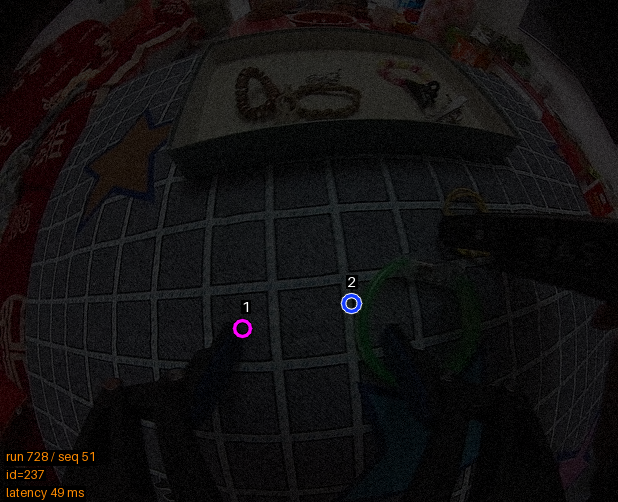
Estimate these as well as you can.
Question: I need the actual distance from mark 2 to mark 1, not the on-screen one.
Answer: 4.7 centimeters

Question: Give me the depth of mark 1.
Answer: 9.5 centimeters

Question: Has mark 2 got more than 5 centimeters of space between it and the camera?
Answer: yes

